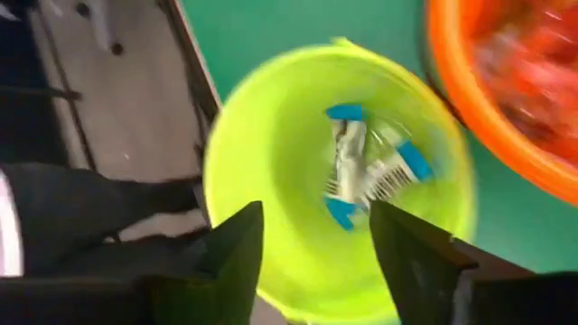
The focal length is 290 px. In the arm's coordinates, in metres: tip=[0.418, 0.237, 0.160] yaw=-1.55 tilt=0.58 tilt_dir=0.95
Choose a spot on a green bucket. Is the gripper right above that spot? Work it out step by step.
Green bucket: at (298, 181)
Going straight down, the gripper lands at: (385, 185)
Error right in the picture ~ -0.066 m
Error up in the picture ~ 0.001 m
Picture right, in the arm's axes = (cos(yaw), sin(yaw)) = (cos(-1.55), sin(-1.55)) = (0.021, -1.000)
Picture up, in the arm's axes = (-sin(yaw), cos(yaw)) = (1.000, 0.021)
Move = error right * picture right + error up * picture up = -0.066 * (0.021, -1.000) + 0.001 * (1.000, 0.021) = (0.000, 0.066) m
Target = tip + move = (0.418, 0.237) + (0.000, 0.066) = (0.418, 0.303) m
Length of the move = sqrt(0.000**2 + 0.066**2) = 0.066 m
Lined up (within 0.02 m)? 0.066 >= 0.02, so no
